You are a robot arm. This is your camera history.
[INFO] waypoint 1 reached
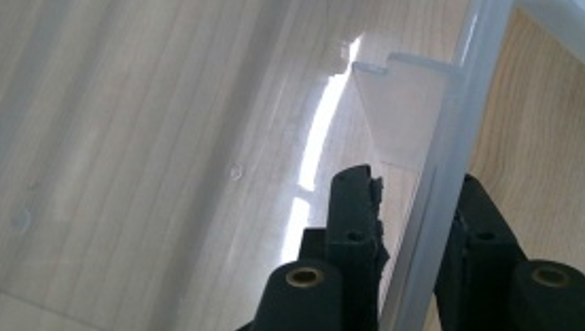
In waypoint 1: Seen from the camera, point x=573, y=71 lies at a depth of 0.160 meters.
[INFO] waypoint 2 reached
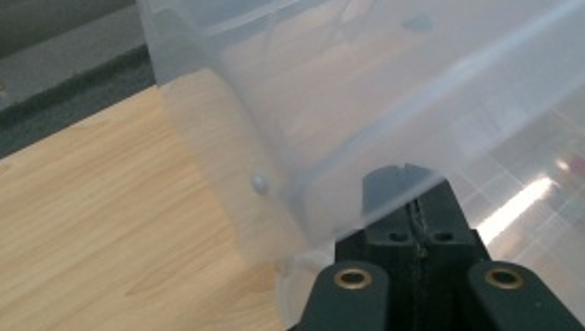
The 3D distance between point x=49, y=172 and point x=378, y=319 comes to 0.414 meters.
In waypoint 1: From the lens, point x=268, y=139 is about 0.183 meters away.
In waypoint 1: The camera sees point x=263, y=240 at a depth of 0.176 meters.
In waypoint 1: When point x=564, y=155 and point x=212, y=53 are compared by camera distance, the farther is point x=212, y=53.
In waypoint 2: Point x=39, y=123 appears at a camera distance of 1.296 meters.
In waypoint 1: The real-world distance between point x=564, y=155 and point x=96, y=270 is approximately 0.183 meters.
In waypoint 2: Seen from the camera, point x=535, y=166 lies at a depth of 0.363 meters.
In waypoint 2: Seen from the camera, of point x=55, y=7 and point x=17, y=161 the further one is point x=55, y=7.
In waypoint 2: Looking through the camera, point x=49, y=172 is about 0.416 meters away.
